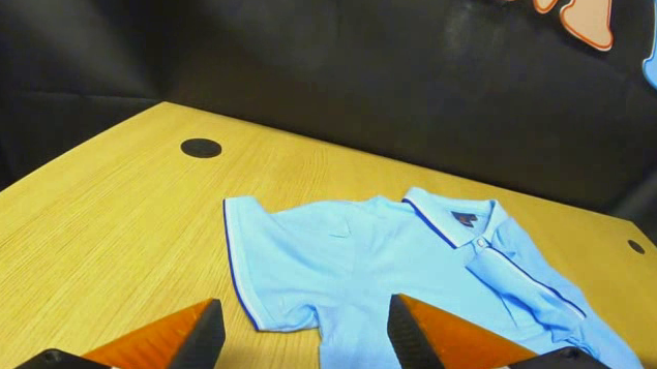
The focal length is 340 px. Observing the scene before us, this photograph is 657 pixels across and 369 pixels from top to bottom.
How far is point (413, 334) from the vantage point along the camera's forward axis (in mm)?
118

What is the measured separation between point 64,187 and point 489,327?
0.422 metres

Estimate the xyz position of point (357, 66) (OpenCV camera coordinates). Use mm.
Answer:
(42, -188, 438)

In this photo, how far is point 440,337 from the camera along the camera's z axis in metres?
0.107

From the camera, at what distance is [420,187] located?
0.461 meters

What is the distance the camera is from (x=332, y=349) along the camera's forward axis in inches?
7.56

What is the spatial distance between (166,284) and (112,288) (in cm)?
4.0

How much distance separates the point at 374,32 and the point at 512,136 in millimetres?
296

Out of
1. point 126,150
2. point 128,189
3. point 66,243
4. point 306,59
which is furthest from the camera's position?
point 306,59

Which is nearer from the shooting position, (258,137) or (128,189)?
(128,189)

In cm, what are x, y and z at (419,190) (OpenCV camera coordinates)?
(12.1, 1.0, 42.8)

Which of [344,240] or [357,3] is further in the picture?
[357,3]

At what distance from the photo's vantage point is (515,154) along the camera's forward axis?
0.503m

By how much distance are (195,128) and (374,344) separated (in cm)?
40.0

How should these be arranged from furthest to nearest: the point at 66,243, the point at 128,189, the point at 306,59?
the point at 306,59, the point at 128,189, the point at 66,243

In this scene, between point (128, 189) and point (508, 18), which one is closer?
point (128, 189)

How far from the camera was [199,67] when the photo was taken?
17.50 inches

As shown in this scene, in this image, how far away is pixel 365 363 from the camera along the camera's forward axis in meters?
0.187

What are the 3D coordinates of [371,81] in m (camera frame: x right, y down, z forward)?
(0.064, -0.167, 0.449)

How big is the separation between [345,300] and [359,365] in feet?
0.207

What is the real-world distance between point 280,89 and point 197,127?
14.1 cm

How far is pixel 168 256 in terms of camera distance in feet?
0.751

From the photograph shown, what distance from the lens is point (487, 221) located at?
16.08 inches
